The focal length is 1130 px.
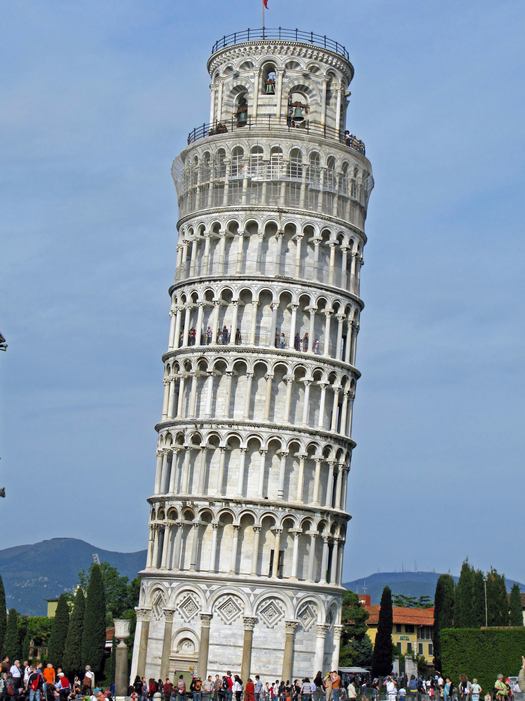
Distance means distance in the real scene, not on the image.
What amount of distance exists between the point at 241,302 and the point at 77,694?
28.0 meters

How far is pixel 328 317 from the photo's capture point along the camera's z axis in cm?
6088

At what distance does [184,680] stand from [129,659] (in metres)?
20.2

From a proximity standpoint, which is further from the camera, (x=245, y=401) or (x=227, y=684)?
(x=245, y=401)

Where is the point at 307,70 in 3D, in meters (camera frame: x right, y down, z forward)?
(2.58, -16.18, 65.13)

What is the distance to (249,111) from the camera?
64.4 metres

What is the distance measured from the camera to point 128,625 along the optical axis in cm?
5043

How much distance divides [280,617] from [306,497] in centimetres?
634

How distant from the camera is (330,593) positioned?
2327 inches

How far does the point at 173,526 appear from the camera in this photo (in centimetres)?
5940

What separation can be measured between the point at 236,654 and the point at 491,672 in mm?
14394

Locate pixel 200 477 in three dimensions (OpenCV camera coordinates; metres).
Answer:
(-3.23, 6.59, 58.56)

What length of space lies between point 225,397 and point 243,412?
4.33ft

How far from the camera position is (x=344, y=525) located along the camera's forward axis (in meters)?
61.4

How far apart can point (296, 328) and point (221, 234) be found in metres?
6.70

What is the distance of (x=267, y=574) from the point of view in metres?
57.3

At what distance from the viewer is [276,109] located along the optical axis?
2520 inches

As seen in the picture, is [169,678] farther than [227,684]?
Yes

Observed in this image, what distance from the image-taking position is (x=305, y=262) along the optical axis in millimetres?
61255

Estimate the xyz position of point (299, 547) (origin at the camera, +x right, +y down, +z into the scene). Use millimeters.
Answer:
(1945, 10197, 58381)
